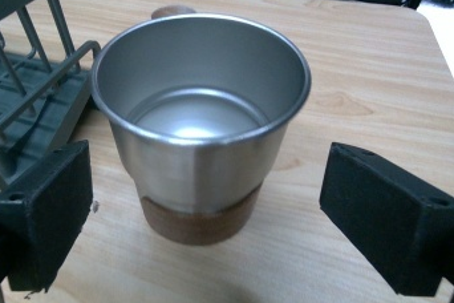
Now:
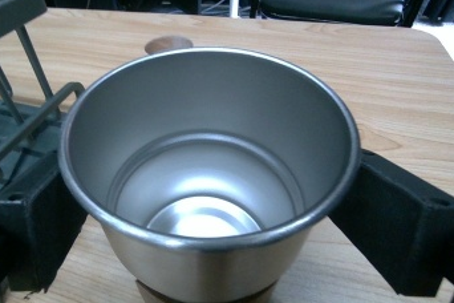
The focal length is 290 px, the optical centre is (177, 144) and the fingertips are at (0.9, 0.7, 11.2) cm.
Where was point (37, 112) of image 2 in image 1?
[63, 64]
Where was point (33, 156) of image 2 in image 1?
[56, 104]
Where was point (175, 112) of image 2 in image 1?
[178, 68]
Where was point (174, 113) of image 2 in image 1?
[177, 69]
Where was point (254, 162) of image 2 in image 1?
[236, 111]
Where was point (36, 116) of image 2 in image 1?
[62, 67]
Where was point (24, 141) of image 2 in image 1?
[50, 89]
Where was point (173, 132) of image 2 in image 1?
[175, 85]
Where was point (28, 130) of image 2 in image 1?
[55, 79]
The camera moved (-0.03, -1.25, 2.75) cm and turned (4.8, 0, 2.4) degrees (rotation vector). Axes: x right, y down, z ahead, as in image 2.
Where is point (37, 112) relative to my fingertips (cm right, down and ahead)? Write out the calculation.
Match in image 1: (63, 64)
Lens distortion: small
Corrected for the turn = (63, 64) rotated by (-4.8, 0, -2.4) degrees = (62, 94)
Parallax in x = 62 − 37 = 25 px
Pixels from centre = 62 − 177 = -115 px
Depth = (focal length × move right − pixels from centre × move ahead) ÷ parallax = (290 × (-0.03) − (-115) × 2.75) ÷ 25 = (-8.7 − (-316.25)) ÷ 25 = 307.55 ÷ 25 = 12.3 cm
Right of the camera = (x − centre x) × depth ÷ focal length = (37 − 177) × 12.3 ÷ 290 = -5.9 cm
Down from the camera = (y − centre y) × depth ÷ focal length = (112 − 144) × 12.3 ÷ 290 = -1.4 cm
From the fingertips = (right, down, depth) − fingertips = (-5.9, -1.4, 12.3) − (0.9, 0.7, 11.2) = (-6.8, -2.1, 1.1) cm
Is that point where the fingertips would close? no
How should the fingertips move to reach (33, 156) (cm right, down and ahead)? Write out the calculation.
Match in image 1: (56, 104)
Lens distortion: small
Corrected for the turn = (56, 104) rotated by (-4.8, 0, -2.4) degrees = (56, 134)
Parallax in x = 56 − 33 = 23 px
Pixels from centre = 56 − 177 = -121 px
Depth = (focal length × move right − pixels from centre × move ahead) ÷ parallax = (290 × (-0.03) − (-121) × 2.75) ÷ 23 = (-8.7 − (-332.75)) ÷ 23 = 324.05 ÷ 23 = 14.1 cm
Right of the camera = (x − centre x) × depth ÷ focal length = (33 − 177) × 14.1 ÷ 290 = -7.0 cm
Down from the camera = (y − centre y) × depth ÷ focal length = (156 − 144) × 14.1 ÷ 290 = 0.6 cm
From the fingertips = (right, down, depth) − fingertips = (-7.0, 0.6, 14.1) − (0.9, 0.7, 11.2) = (-7.9, -0.1, 2.9) cm
Is that point where the fingertips would close? no
